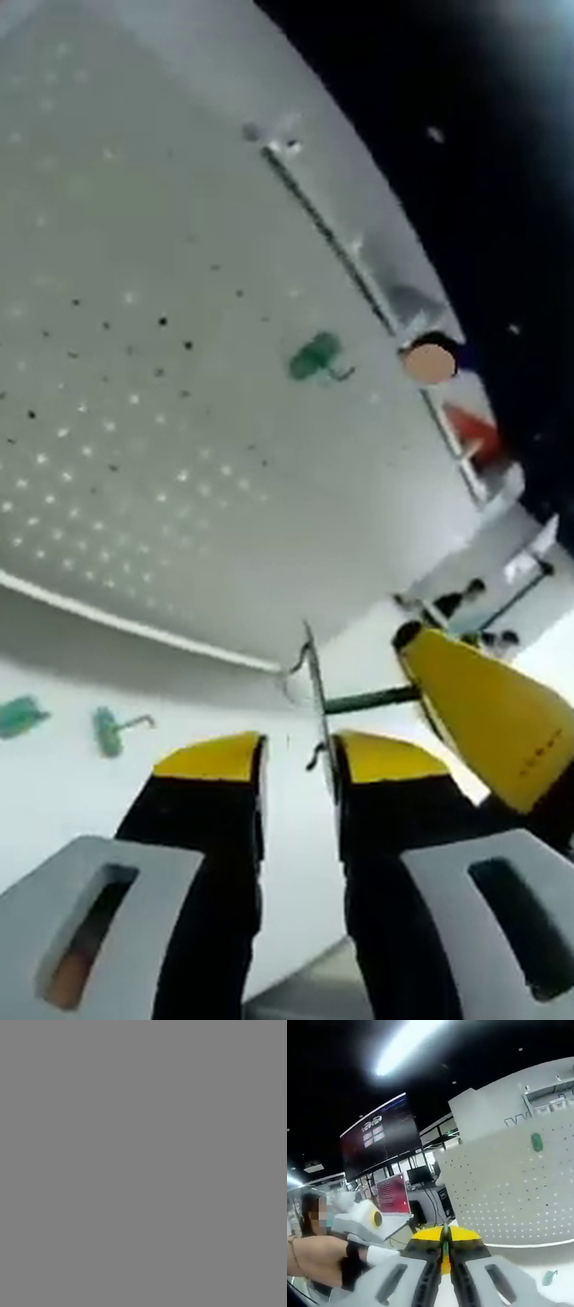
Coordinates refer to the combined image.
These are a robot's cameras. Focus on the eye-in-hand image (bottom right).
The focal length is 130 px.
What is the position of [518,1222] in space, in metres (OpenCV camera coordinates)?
(0.246, 0.169, 0.269)

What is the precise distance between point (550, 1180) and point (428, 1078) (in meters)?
2.602

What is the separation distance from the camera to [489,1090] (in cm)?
233.4

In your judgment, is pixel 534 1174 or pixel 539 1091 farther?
pixel 539 1091

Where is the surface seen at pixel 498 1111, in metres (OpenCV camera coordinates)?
(1.463, -1.153, 2.308)

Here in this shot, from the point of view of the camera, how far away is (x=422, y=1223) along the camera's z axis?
250.7 cm

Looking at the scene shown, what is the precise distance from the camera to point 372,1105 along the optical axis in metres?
2.434

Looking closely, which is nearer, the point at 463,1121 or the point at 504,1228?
the point at 504,1228

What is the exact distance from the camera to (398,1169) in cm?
590.6

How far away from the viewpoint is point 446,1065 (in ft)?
5.831

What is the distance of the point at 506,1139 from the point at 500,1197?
158mm

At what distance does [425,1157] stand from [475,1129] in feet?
8.896

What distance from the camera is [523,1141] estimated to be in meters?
0.235

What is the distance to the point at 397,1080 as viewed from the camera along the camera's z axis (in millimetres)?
1965

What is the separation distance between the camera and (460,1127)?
9.565 feet

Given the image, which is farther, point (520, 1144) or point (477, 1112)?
point (477, 1112)

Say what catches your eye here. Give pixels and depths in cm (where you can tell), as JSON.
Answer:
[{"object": "green hook", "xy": [447, 1250]}, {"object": "pegboard", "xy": [526, 1193], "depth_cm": 24.6}]

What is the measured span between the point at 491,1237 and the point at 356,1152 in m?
0.845
